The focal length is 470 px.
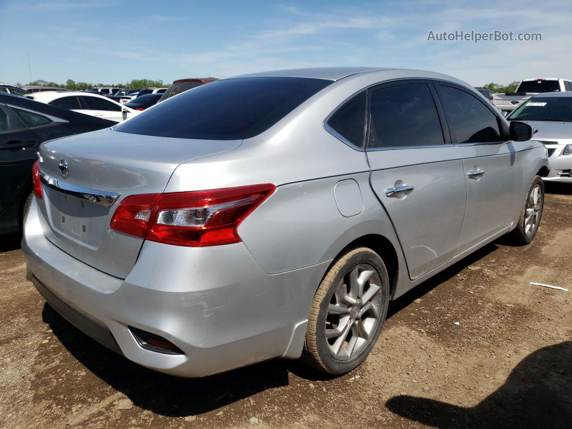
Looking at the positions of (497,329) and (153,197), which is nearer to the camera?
(153,197)

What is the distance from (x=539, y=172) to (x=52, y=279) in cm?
457

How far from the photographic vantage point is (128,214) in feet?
6.32

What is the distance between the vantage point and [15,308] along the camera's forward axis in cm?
332

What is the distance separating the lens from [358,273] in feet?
8.26

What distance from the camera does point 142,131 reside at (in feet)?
8.35

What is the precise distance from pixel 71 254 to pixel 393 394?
179 cm

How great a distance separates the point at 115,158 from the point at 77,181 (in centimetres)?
27

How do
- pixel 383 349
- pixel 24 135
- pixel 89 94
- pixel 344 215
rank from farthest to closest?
pixel 89 94 > pixel 24 135 > pixel 383 349 > pixel 344 215

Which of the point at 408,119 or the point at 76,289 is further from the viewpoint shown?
the point at 408,119

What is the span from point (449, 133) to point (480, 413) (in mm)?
1820

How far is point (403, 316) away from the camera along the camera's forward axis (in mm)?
3340

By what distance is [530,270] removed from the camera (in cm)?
423

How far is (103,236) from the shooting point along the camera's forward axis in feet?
6.72

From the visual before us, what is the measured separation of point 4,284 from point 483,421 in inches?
139

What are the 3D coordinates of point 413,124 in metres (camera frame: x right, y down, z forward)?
(0.81, -0.57, 2.97)

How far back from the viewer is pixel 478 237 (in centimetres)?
367

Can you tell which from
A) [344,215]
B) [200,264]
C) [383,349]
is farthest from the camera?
[383,349]

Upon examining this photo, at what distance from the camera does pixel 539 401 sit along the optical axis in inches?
95.3

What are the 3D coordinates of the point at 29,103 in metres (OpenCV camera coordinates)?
(-2.47, -1.07, 4.51)

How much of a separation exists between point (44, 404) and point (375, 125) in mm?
2269

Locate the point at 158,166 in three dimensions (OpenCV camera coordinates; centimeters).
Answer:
(-52, -20, 190)

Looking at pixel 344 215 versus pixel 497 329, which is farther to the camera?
pixel 497 329
